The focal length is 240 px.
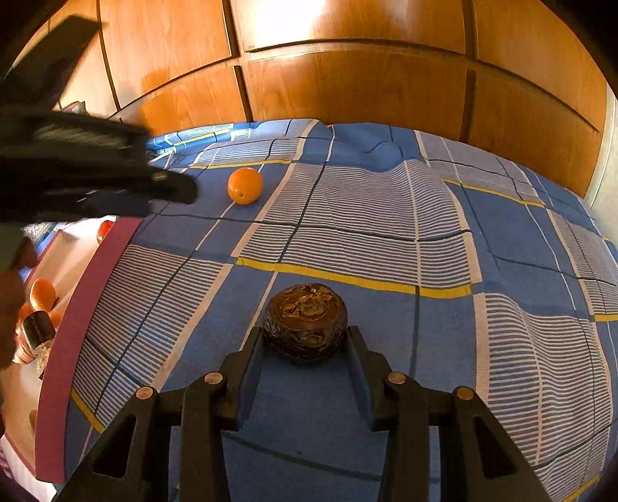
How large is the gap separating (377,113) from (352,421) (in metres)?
0.411

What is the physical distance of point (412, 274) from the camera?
146 mm

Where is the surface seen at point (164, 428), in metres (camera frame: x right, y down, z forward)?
(-0.048, 0.055, 0.058)

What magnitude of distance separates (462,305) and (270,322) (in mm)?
113

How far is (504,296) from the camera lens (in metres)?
0.109

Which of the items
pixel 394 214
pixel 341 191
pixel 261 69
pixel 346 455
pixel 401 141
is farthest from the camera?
pixel 261 69

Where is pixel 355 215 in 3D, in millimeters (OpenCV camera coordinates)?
(43, -45, 192)

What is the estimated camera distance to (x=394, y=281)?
145 mm

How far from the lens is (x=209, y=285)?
15.9 centimetres

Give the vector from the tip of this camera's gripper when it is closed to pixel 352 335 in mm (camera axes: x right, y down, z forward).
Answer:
(22, -5, -21)

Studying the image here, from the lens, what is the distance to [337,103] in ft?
1.062

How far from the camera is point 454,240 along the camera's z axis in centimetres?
14.7

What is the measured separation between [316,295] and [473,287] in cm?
10.0

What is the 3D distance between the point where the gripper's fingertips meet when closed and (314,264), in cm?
5.2

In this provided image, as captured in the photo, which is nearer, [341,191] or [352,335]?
[352,335]

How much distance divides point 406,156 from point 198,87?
1.369ft

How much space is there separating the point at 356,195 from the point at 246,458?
0.709 feet

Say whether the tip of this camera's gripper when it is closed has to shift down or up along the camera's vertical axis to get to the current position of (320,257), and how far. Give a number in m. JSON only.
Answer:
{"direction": "up", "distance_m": 0.045}

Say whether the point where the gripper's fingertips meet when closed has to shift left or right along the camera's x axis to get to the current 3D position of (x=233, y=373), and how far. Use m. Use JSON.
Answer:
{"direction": "left", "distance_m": 0.028}

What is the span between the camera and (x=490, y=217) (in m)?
0.177

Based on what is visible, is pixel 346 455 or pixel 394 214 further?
pixel 394 214

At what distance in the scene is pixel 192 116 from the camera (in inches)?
15.20

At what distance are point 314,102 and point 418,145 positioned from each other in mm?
191

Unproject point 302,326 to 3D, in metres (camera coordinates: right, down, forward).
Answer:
(-0.001, 0.026, 0.108)

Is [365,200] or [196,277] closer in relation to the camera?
[196,277]

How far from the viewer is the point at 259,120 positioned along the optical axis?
0.382m

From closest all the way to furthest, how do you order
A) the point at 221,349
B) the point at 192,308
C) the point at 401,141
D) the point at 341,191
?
the point at 221,349, the point at 192,308, the point at 341,191, the point at 401,141
